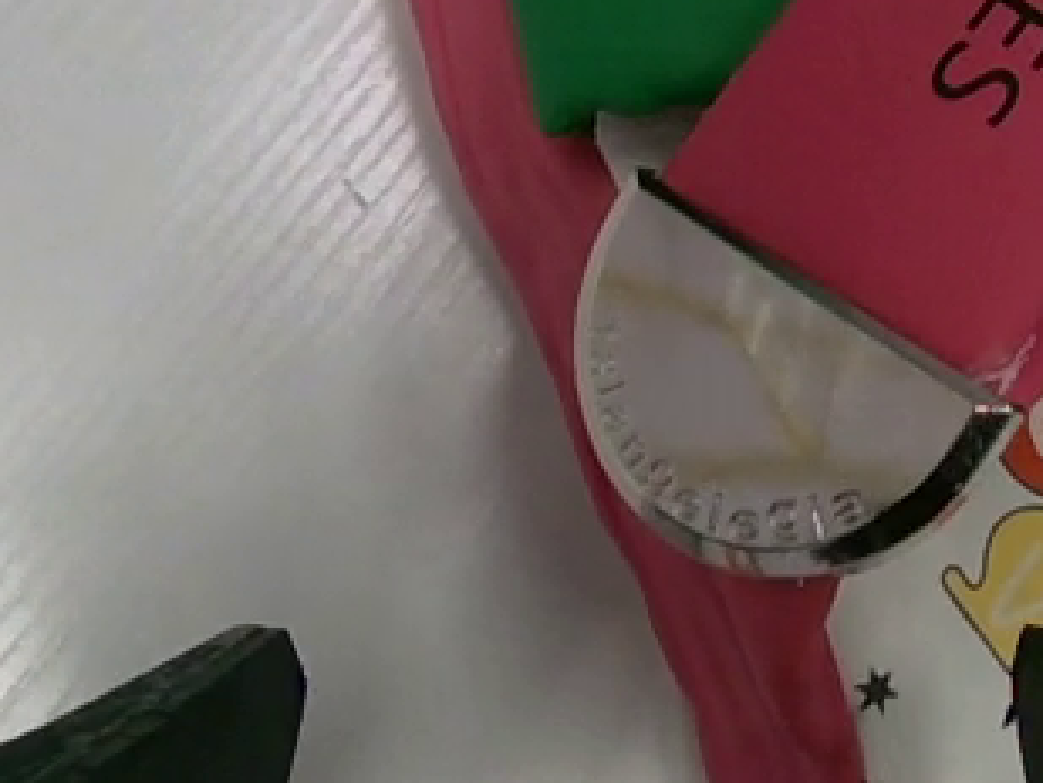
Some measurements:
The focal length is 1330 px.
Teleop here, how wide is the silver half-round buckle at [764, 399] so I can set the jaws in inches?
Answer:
1.3 inches
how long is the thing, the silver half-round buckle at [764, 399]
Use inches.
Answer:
1.9 inches
